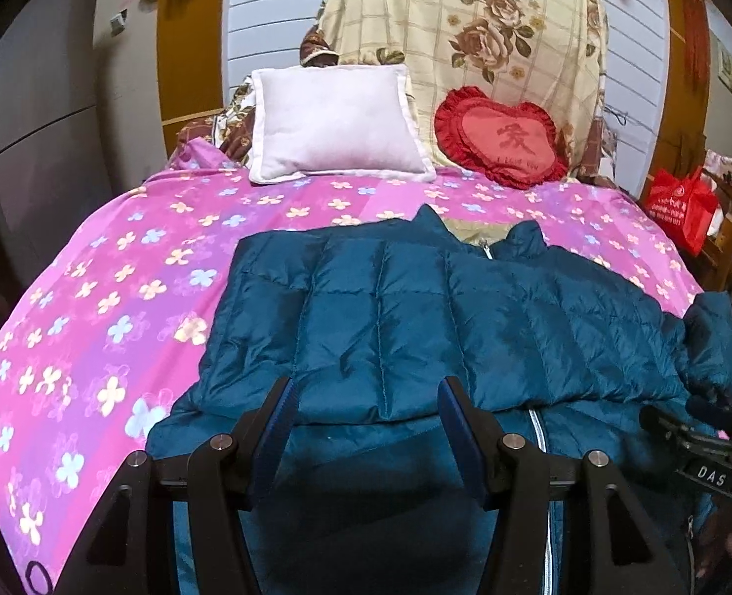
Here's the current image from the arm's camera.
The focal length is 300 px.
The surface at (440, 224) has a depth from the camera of 37.3 cm.
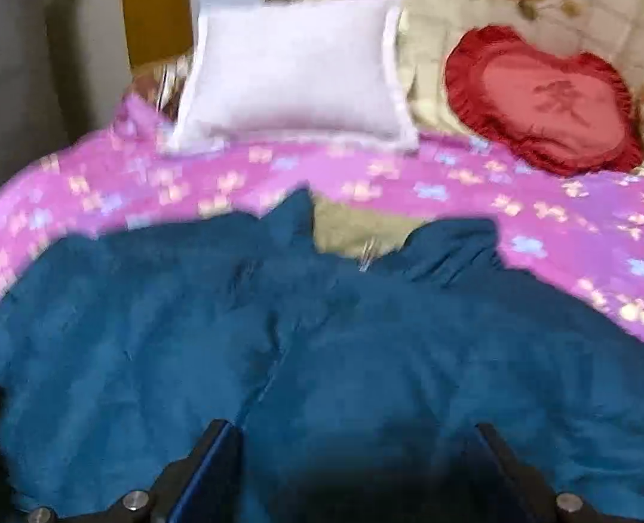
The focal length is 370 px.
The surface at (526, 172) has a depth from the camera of 55.5 cm.
